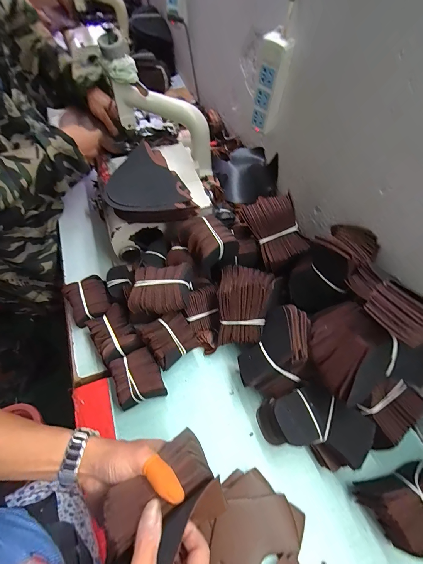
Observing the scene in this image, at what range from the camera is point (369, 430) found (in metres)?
0.410

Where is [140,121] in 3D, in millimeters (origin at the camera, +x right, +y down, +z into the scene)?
(-172, -391, 701)

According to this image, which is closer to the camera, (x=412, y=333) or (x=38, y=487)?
(x=412, y=333)

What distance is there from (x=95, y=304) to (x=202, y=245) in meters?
0.256

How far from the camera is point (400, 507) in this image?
1.256 ft

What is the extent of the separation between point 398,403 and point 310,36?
25.87 inches

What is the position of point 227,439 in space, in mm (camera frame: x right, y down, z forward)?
(27, 265, 486)

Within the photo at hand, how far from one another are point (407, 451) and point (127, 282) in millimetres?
568

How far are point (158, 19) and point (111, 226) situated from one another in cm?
110.0

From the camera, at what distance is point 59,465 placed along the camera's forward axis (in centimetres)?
31.5

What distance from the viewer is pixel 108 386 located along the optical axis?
0.528 m

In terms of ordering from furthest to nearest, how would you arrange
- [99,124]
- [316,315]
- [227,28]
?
1. [227,28]
2. [99,124]
3. [316,315]

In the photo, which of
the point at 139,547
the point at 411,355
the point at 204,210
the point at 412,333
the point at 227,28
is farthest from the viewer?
the point at 227,28

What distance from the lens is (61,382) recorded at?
1421 mm

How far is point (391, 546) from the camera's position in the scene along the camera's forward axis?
40.9cm

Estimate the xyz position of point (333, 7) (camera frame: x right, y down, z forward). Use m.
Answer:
(0.220, -0.495, 0.520)

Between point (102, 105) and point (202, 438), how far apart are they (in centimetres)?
74.3

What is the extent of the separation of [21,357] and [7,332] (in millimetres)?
139

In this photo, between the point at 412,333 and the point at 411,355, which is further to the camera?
the point at 411,355

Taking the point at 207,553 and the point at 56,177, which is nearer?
the point at 207,553

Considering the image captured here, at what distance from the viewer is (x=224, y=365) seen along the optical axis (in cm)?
54.7

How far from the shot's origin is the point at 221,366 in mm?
547

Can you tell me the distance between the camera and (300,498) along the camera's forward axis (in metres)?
0.435
